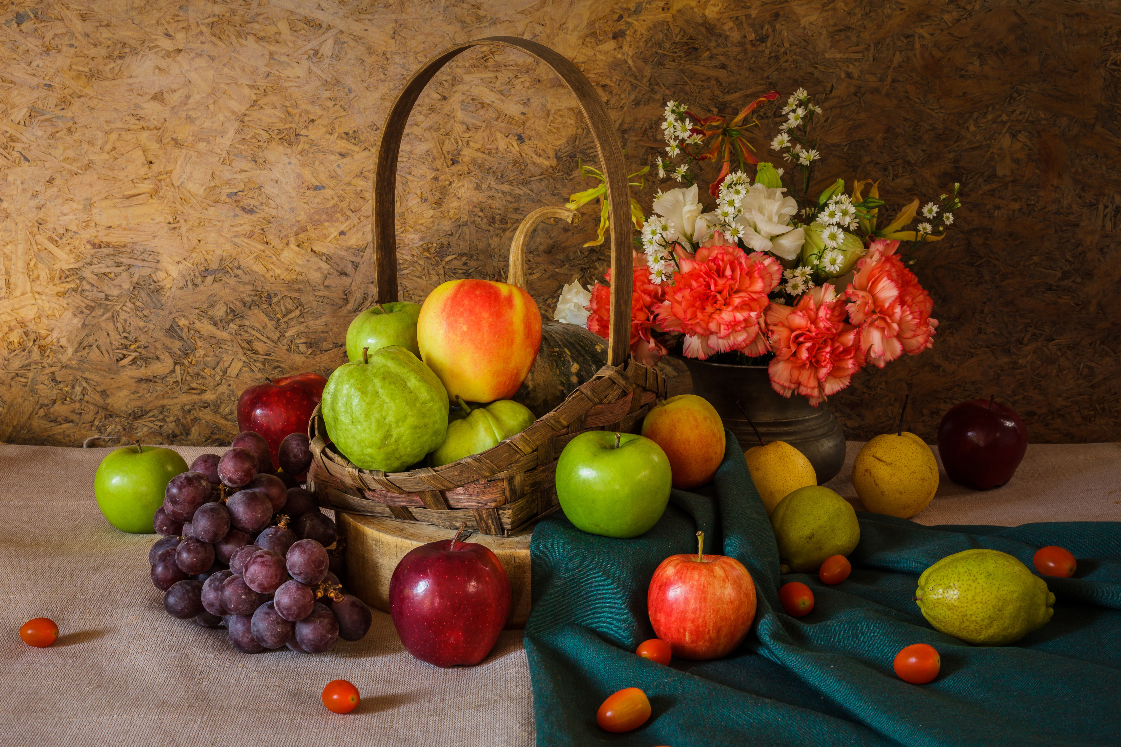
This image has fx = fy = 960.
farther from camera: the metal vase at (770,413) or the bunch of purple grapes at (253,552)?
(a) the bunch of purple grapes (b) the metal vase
(b) the metal vase
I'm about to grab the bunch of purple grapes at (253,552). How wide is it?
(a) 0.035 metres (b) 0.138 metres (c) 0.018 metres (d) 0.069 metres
(b) 0.138 metres
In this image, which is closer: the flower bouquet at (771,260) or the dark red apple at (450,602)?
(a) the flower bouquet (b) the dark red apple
(b) the dark red apple
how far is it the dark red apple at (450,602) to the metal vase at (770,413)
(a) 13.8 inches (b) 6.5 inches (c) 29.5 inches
(a) 13.8 inches
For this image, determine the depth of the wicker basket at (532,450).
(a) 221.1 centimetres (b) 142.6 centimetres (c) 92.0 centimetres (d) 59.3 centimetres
(d) 59.3 centimetres
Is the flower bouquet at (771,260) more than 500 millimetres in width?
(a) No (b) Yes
(a) No
